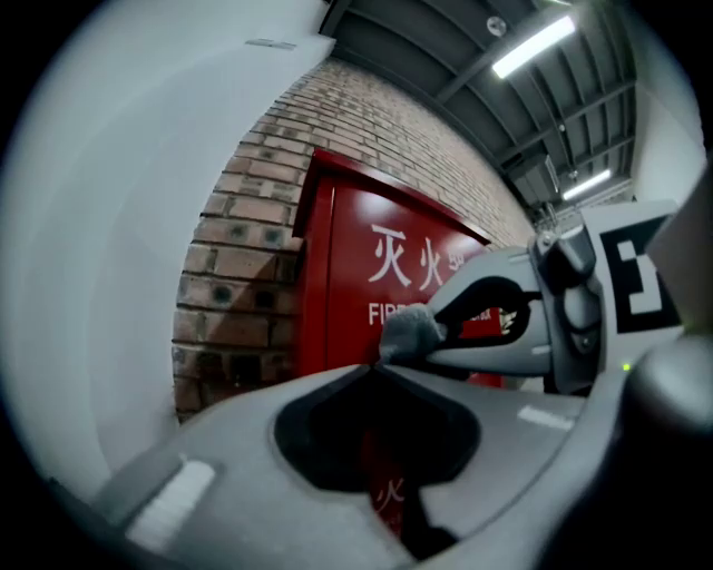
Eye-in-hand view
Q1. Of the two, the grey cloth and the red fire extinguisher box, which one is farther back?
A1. the red fire extinguisher box

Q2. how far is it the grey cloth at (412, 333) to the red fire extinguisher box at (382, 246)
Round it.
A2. around 3 inches

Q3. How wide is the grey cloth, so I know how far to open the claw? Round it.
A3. around 2 inches

